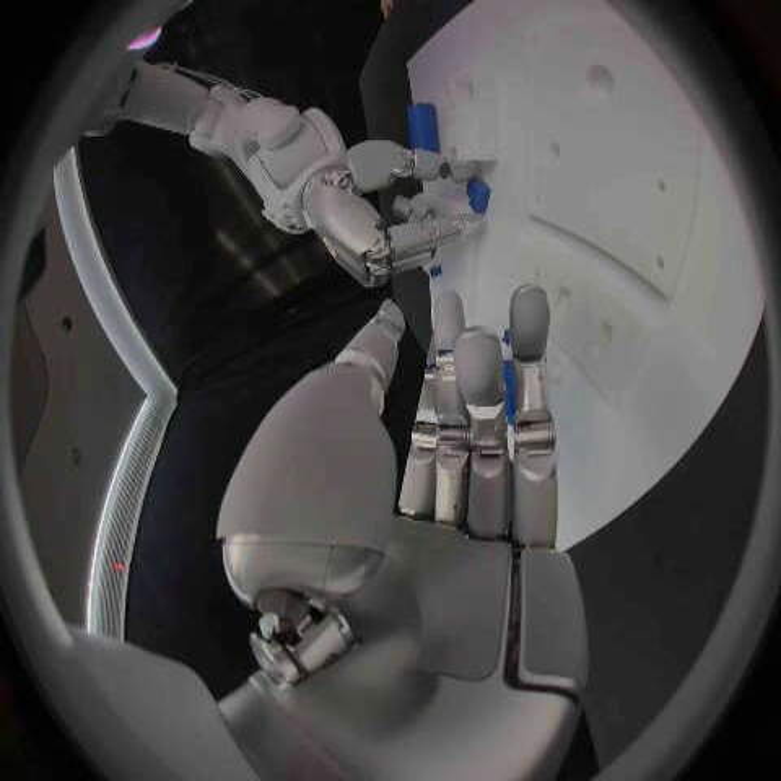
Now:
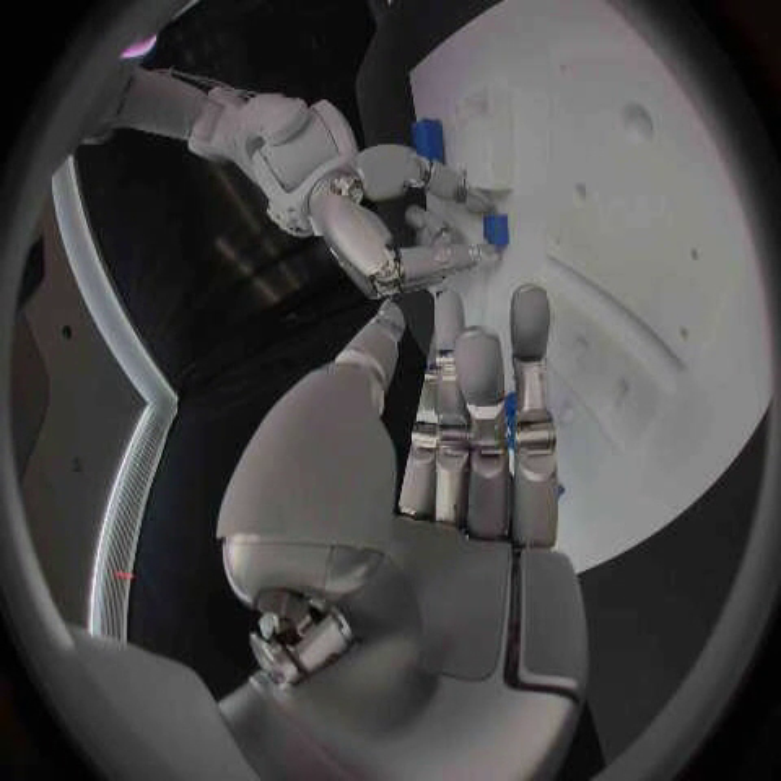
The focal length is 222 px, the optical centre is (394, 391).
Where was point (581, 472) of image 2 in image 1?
[575, 433]
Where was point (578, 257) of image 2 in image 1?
[556, 211]
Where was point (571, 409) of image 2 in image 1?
[558, 364]
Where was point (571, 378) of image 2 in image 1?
[559, 332]
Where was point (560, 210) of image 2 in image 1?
[538, 171]
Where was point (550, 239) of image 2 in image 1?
[531, 200]
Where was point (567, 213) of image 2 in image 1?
[544, 172]
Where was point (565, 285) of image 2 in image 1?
[547, 240]
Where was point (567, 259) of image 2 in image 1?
[546, 215]
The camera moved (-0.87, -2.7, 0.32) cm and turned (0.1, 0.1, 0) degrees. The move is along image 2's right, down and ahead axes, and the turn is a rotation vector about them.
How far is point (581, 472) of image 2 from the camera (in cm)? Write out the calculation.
Match in image 1: (575, 433)
Lens distortion: too large to triangulate
Depth by eye: about 14.2 cm
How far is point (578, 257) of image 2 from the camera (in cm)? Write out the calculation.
Match in image 1: (556, 211)
Lens distortion: too large to triangulate
Depth by eye: about 9.9 cm
